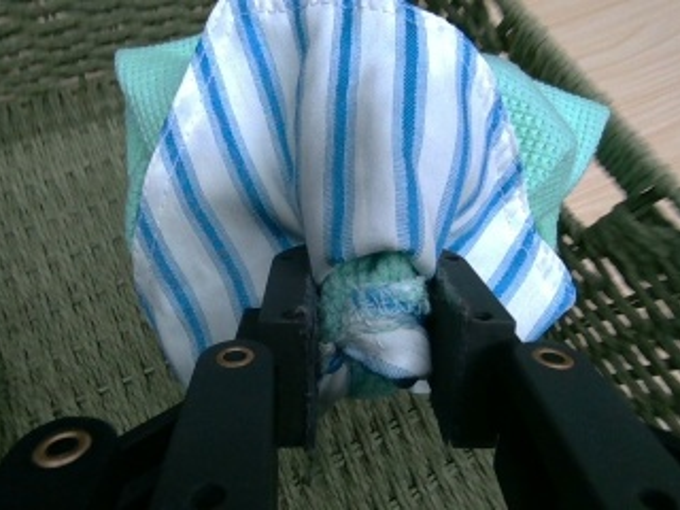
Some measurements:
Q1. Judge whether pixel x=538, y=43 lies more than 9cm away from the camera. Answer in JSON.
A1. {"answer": true}

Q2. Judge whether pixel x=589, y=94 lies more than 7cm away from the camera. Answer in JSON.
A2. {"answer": true}

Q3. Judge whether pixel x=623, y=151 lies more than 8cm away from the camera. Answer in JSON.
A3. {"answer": true}

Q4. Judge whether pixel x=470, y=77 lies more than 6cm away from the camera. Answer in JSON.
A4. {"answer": true}

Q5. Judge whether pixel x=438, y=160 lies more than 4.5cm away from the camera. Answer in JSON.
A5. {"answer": true}

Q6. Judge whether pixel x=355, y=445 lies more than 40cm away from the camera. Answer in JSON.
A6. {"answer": false}

